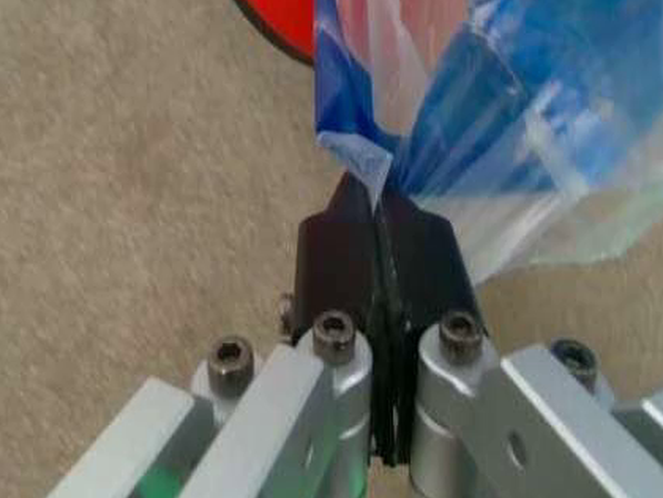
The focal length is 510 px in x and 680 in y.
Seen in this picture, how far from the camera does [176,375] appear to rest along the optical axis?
369 millimetres

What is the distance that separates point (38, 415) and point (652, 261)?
0.512m

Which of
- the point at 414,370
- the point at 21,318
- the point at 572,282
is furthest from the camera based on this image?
the point at 572,282

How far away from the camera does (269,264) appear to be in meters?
0.403

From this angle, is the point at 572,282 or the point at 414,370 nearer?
the point at 414,370

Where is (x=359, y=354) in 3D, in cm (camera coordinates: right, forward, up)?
(0.5, 9.4, -1.4)

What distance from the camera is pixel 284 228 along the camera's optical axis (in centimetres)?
41.2

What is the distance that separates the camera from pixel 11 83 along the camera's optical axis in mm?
396

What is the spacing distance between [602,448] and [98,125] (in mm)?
413

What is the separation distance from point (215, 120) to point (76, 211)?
0.393 ft

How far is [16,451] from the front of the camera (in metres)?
0.347

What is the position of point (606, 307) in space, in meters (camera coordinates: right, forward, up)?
(0.241, 0.455, -0.038)

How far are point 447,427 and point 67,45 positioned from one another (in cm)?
42.4

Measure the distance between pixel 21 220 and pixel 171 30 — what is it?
0.541ft

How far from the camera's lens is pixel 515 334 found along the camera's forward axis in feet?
1.388

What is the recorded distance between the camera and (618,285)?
46.1 cm

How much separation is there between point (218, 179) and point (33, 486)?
205 millimetres

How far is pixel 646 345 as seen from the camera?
1.499ft

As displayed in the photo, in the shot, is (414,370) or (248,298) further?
(248,298)

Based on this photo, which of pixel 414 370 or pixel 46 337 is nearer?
pixel 414 370

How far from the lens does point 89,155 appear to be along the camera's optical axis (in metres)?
0.397

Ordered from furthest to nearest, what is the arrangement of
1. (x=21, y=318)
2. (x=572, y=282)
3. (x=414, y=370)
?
(x=572, y=282) > (x=21, y=318) > (x=414, y=370)

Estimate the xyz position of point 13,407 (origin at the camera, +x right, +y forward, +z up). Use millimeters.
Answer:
(-218, 352, -81)
